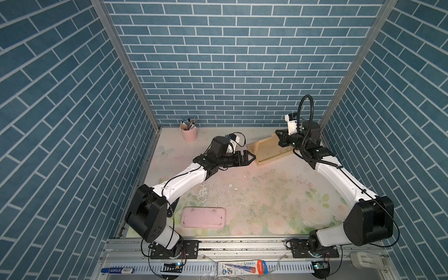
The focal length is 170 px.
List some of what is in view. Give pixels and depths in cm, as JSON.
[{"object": "pink pen holder cup", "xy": [190, 135], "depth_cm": 111.3}, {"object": "pens in cup", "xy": [185, 125], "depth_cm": 110.2}]
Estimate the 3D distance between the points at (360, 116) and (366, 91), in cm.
12.4
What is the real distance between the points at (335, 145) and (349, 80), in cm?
39.6
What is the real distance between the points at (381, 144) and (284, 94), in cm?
54.6
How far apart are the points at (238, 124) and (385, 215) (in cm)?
95.5
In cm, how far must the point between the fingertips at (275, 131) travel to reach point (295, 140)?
14.3
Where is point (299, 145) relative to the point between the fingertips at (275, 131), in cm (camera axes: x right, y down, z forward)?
6.1, 6.5, -14.4
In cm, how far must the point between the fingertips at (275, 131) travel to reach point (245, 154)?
22.0
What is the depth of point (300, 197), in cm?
91.5
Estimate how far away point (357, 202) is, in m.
0.44
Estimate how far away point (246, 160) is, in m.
0.71
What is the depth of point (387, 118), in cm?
73.3
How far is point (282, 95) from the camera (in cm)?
106.8
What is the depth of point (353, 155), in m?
0.94
